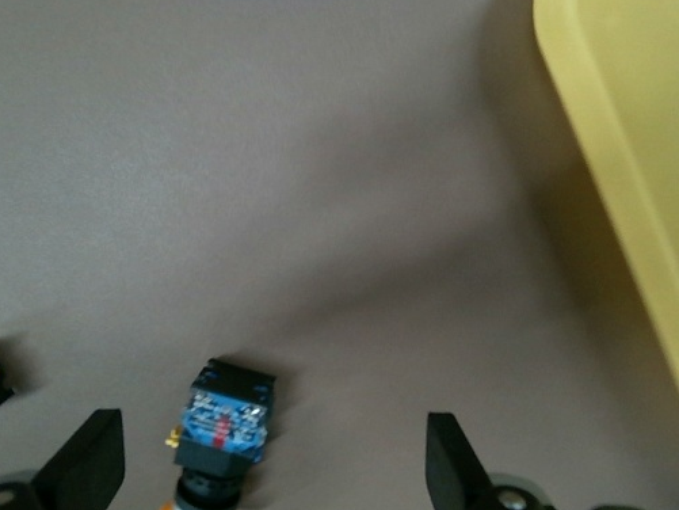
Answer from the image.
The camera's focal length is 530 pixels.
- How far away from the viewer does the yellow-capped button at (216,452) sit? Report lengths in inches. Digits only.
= 8.5
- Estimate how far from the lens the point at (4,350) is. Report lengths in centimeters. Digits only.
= 24.1
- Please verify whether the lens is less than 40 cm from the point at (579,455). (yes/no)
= Yes
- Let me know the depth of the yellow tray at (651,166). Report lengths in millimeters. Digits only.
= 214
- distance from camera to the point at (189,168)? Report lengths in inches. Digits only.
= 8.6
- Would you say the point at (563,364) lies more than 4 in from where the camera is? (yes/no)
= Yes
